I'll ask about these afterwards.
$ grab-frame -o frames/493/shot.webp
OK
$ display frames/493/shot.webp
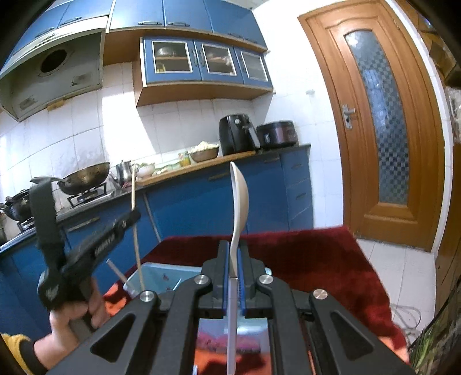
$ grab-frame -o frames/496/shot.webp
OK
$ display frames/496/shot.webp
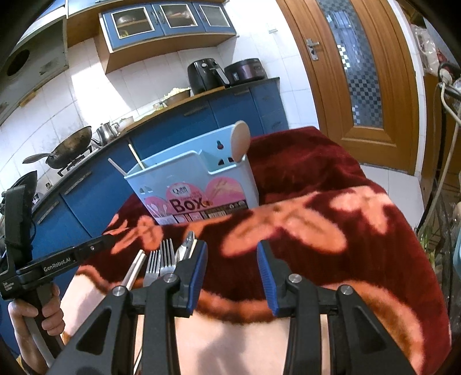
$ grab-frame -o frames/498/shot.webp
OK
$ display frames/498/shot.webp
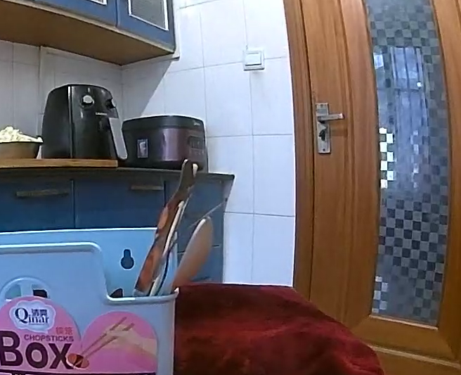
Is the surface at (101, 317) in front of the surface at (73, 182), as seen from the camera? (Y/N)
Y

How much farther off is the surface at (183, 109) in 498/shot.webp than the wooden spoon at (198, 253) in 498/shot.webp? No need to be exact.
1.52 m

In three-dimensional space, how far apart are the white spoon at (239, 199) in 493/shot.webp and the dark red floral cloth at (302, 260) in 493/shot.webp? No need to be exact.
0.28 m

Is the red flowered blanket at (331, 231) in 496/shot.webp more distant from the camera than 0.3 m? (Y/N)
N

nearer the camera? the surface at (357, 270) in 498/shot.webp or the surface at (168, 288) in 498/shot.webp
the surface at (168, 288) in 498/shot.webp

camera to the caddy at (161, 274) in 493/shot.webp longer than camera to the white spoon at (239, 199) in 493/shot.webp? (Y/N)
Y

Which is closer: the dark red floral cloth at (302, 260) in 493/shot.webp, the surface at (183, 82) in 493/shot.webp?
the dark red floral cloth at (302, 260) in 493/shot.webp

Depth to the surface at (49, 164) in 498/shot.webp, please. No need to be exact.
0.92 m

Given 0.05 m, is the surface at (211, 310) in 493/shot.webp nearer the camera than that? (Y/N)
N

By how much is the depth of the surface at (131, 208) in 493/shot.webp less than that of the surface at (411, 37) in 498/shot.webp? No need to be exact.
0.78 m

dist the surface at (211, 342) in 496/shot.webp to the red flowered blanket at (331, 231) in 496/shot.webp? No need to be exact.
0.16 m

